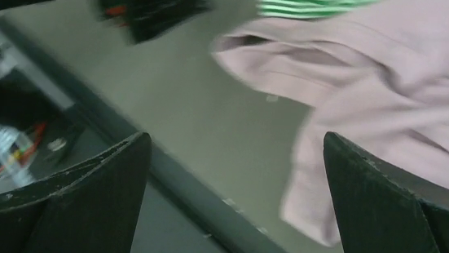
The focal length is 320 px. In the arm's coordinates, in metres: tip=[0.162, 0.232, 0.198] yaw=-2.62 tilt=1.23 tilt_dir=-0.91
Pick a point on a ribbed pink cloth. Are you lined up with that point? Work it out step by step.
Ribbed pink cloth: pixel (402, 74)
Where the gripper would land if it went straight down: (304, 172)
Gap right in the picture ≈ 0.093 m
Gap up in the picture ≈ 0.076 m
Picture right, in the arm's axes = (cos(yaw), sin(yaw)) = (cos(-2.62), sin(-2.62)) = (-0.867, -0.498)
Picture up, in the arm's axes = (-sin(yaw), cos(yaw)) = (0.498, -0.867)
Move = gap right × picture right + gap up × picture up = 0.093 × (-0.867, -0.498) + 0.076 × (0.498, -0.867) = (-0.043, -0.112) m
New position = tip + move = (0.162, 0.232) + (-0.043, -0.112) = (0.119, 0.120) m
Length of the move = √((-0.043)² + (-0.112)²) = 0.120 m
Lined up (within 0.02 m)? 0.120 ≥ 0.02, so no
